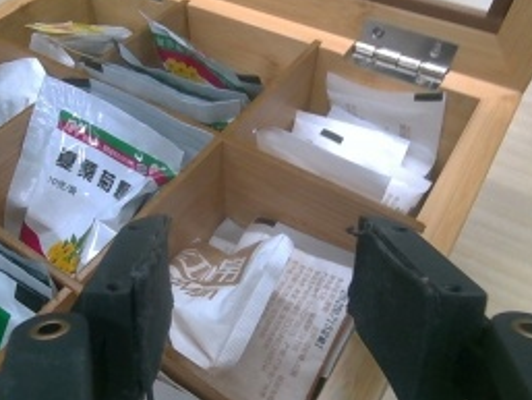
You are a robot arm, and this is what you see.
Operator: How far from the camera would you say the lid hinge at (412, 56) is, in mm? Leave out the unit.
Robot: 179
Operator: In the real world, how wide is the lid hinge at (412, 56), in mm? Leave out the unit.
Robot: 19
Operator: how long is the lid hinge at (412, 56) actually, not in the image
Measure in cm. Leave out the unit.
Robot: 3.6
